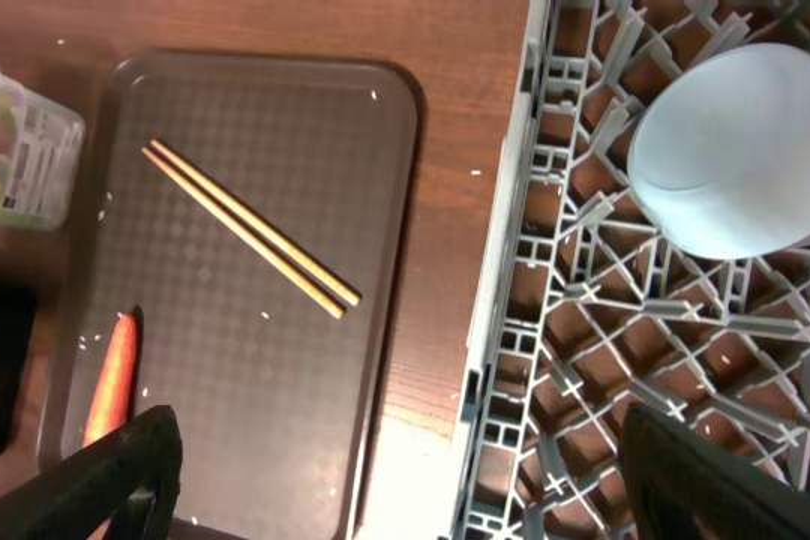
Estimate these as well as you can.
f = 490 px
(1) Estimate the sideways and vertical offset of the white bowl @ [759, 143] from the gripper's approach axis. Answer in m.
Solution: 0.179 right / 0.027 up
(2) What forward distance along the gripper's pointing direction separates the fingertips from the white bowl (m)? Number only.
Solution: 0.177
